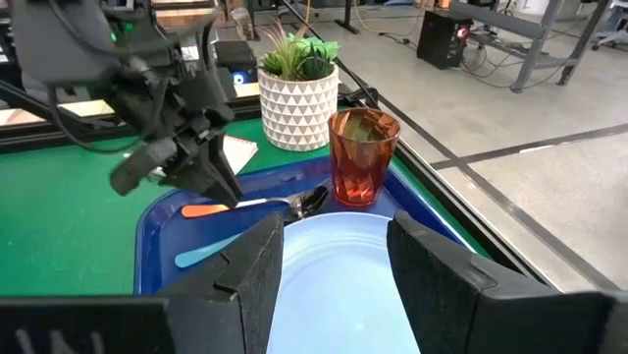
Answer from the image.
Question: Give the pixel coordinates of an orange-handled fork.
Answer: <208, 208>

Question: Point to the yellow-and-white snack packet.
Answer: not in this picture

